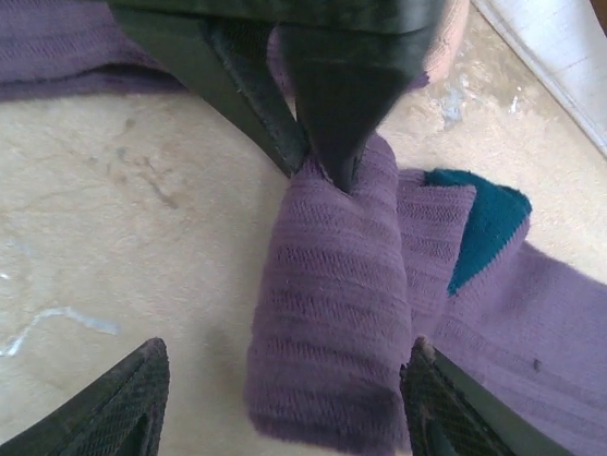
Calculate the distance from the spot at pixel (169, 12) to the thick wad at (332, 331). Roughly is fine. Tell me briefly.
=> roughly 78 mm
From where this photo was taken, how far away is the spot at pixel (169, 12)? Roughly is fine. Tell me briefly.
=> 63 mm.
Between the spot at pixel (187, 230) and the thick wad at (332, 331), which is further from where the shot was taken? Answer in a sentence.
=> The farther one is the spot at pixel (187, 230).
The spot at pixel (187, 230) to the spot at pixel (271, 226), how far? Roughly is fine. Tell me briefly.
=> ~28 mm
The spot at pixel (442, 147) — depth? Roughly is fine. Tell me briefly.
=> Roughly 186 mm.
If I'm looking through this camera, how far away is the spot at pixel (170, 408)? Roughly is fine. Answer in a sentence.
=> I'd say 117 mm.
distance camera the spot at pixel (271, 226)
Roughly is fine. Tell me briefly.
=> Around 143 mm.
